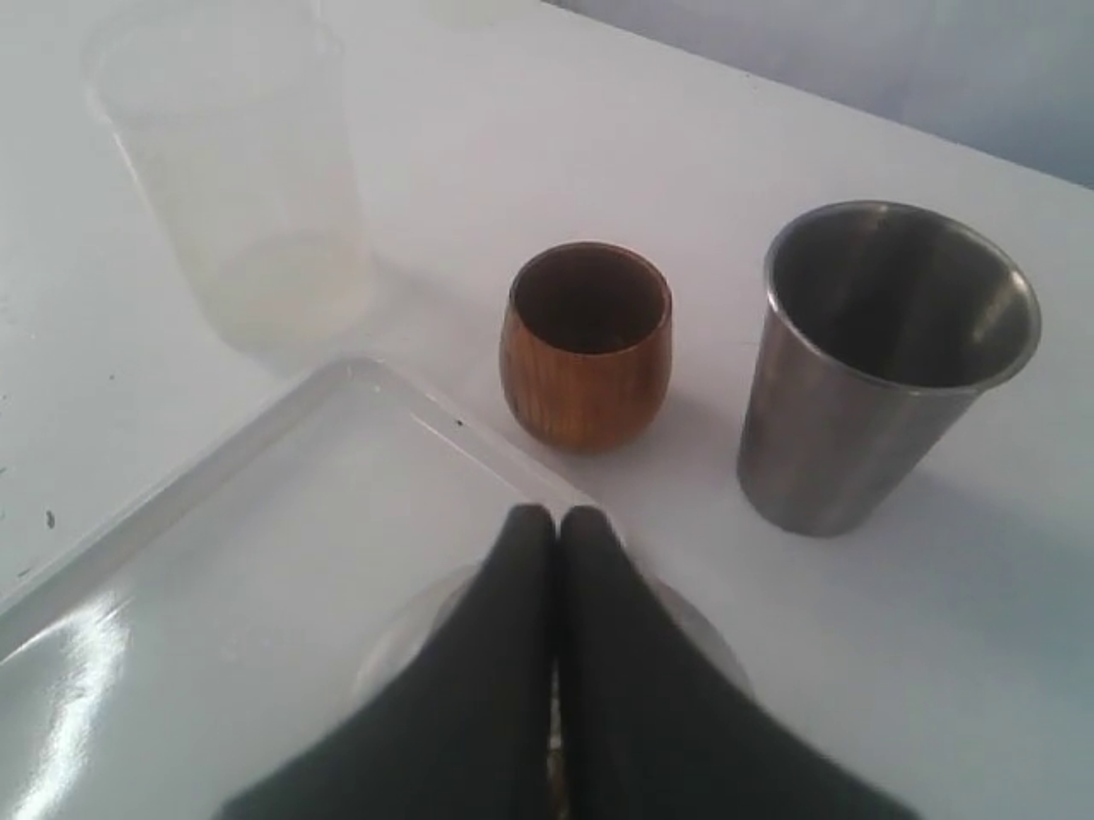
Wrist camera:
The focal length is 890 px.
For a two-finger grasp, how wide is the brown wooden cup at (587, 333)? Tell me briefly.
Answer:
Looks like 6.8 cm.
